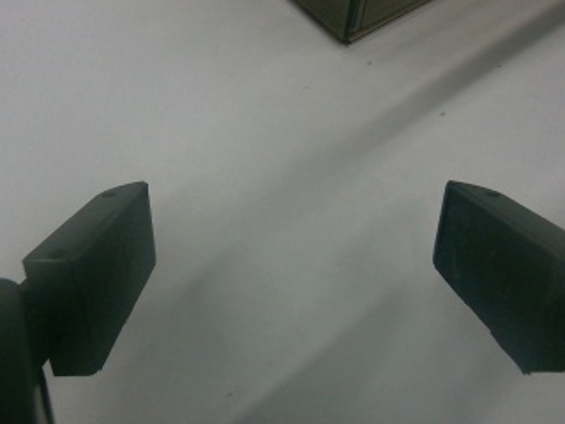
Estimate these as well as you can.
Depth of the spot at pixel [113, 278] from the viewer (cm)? ~7.8 centimeters
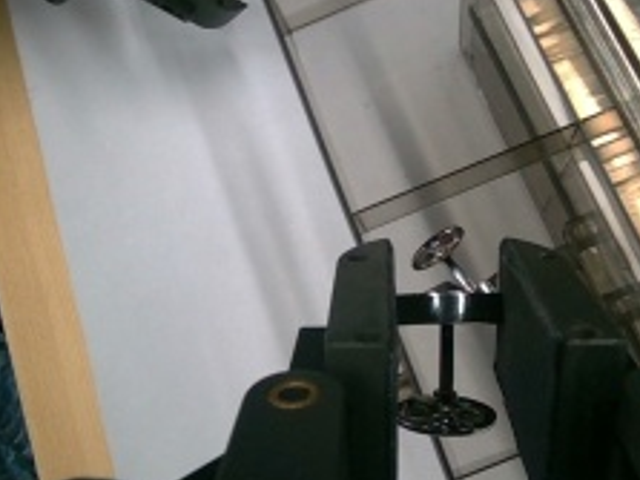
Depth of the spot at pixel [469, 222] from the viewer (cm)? ~24.7 centimeters
